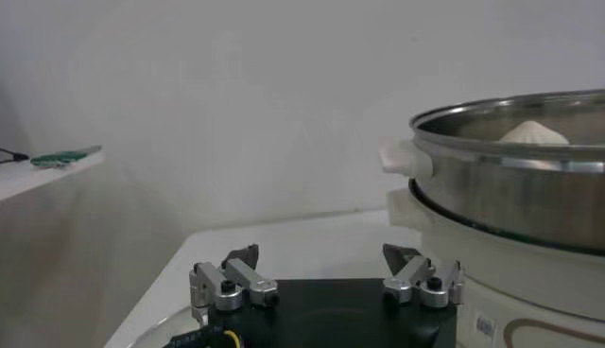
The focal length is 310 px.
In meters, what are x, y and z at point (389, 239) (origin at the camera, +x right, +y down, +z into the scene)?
(0.145, 0.108, 0.534)

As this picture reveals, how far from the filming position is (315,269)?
48.1 centimetres

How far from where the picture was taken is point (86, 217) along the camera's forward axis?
68.2 cm

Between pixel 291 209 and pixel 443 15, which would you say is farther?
pixel 291 209

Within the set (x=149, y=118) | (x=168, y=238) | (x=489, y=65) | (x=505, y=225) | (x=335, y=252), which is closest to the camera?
(x=505, y=225)

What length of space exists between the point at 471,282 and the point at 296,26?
48.3 cm

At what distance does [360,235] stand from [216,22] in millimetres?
461

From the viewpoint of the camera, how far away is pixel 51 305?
2.483 ft

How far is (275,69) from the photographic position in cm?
57.5

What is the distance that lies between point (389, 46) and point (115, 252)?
2.395ft

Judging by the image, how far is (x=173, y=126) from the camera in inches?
24.16

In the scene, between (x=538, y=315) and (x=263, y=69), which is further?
(x=263, y=69)

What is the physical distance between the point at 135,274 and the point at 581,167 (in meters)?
0.817

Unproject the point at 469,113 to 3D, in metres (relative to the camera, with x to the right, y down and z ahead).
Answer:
(0.214, -0.084, 0.404)

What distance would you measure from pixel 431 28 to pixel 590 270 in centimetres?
47.5

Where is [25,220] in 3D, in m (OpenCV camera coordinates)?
(-0.624, 0.098, 0.686)

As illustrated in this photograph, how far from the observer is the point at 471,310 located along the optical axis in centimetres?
27.6

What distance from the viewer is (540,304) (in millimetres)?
228

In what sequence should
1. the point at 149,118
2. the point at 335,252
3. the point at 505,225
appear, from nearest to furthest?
the point at 505,225 < the point at 335,252 < the point at 149,118

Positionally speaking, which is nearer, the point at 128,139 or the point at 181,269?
the point at 181,269

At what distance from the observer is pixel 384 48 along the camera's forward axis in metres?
0.559

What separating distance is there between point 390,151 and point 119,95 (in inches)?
21.37

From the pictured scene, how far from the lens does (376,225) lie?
1.927 ft
